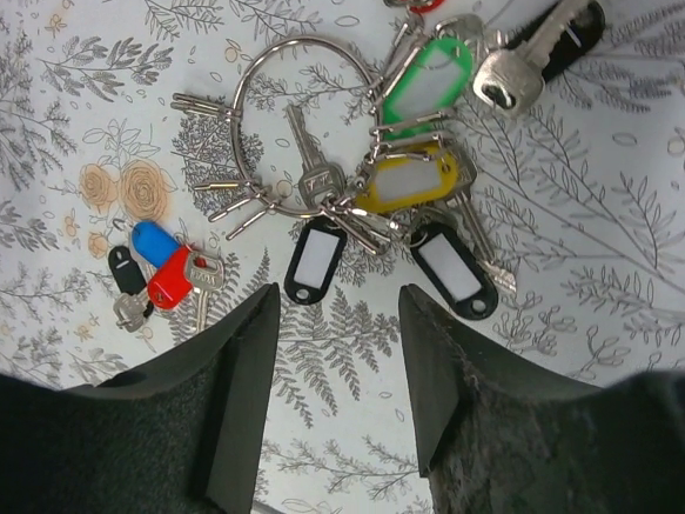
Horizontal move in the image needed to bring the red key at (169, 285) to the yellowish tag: right.
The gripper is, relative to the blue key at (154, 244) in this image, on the right.
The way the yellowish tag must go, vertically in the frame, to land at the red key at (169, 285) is down.
